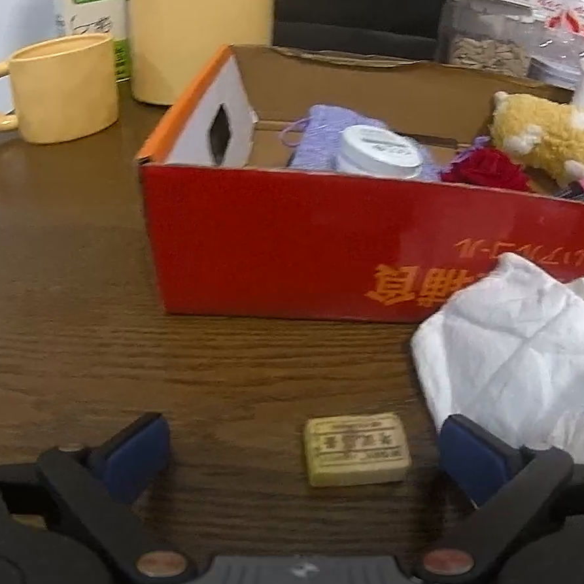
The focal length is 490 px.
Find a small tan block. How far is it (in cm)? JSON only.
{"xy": [357, 448], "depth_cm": 14.9}
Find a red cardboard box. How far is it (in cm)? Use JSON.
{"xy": [284, 244], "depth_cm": 18.0}
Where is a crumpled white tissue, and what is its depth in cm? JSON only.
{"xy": [539, 348], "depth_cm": 14.2}
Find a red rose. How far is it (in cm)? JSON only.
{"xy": [486, 172], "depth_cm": 27.2}
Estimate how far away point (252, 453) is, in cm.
16.0
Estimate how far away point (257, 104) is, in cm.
36.3
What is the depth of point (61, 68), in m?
0.317
